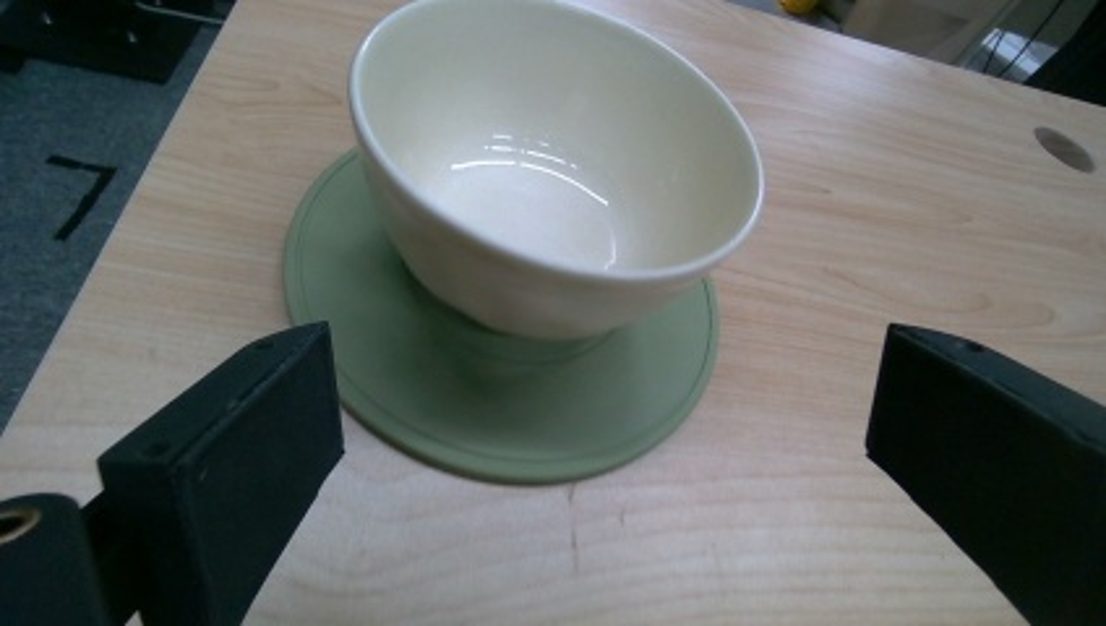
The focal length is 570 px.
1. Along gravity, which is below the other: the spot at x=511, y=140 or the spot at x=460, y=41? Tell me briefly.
The spot at x=511, y=140 is lower.
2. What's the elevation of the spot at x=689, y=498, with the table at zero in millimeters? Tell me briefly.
It's 0 millimeters up.
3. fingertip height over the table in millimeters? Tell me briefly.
The tips are 72 millimeters up.
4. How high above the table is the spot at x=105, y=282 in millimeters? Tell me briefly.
Its height is 0 millimeters.
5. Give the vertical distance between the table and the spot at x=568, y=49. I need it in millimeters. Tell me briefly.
Its height is 54 millimeters.
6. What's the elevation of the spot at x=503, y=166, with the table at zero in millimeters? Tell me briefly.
It's 15 millimeters up.
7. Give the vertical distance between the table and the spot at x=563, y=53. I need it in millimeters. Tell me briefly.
It's 53 millimeters up.
